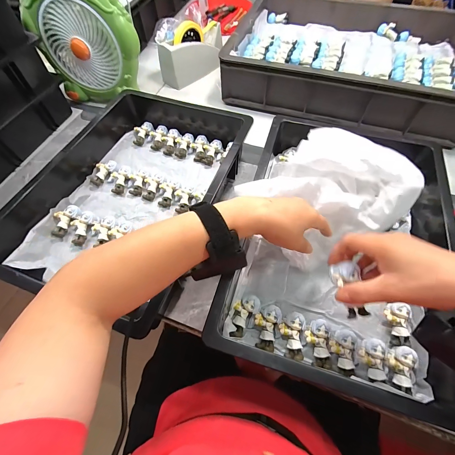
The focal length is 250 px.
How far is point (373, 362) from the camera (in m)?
0.337
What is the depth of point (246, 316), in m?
0.368
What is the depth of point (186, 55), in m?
0.680
